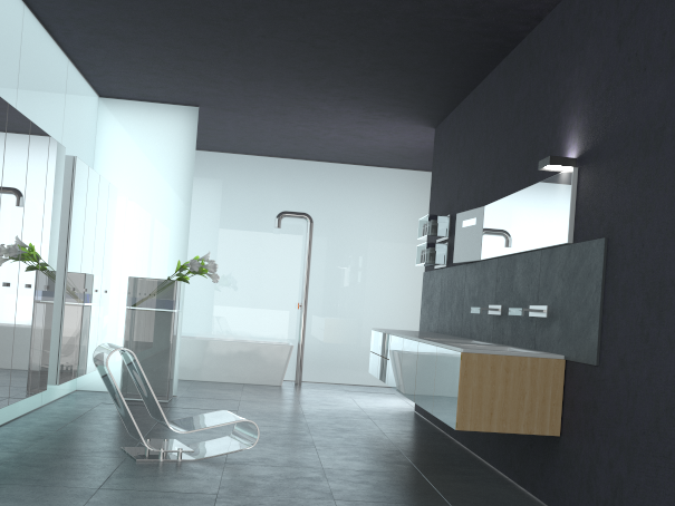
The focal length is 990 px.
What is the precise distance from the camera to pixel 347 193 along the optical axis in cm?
1702

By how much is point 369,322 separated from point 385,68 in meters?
7.37

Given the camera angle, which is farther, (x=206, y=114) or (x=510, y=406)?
(x=206, y=114)

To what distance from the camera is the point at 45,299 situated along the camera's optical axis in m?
8.77

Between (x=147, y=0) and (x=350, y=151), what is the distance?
24.1ft

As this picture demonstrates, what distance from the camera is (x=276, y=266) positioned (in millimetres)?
16873

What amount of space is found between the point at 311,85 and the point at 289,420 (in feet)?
12.4

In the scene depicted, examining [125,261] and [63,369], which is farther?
[125,261]

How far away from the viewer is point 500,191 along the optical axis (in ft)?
30.0

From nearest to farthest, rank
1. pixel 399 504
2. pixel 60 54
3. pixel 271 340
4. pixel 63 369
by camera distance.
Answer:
pixel 399 504 < pixel 63 369 < pixel 60 54 < pixel 271 340

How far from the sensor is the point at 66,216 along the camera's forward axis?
970 centimetres

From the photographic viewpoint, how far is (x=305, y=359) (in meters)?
16.8

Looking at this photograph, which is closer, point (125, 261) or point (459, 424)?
point (459, 424)

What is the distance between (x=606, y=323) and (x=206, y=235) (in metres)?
11.5

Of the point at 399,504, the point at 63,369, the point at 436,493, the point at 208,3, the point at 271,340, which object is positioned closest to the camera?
the point at 399,504

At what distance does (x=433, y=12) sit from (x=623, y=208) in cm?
305

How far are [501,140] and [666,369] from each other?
457cm

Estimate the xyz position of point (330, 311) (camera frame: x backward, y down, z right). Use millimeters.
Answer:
(-16892, 1003, -111)

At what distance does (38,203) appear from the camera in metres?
8.29

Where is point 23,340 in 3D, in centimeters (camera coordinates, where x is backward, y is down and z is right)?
(-810, 71, -252)

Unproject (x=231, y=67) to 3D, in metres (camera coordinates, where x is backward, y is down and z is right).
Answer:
(-10.78, -1.98, -1.13)

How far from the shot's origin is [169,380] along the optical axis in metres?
12.1

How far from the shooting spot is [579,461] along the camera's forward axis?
20.5 feet
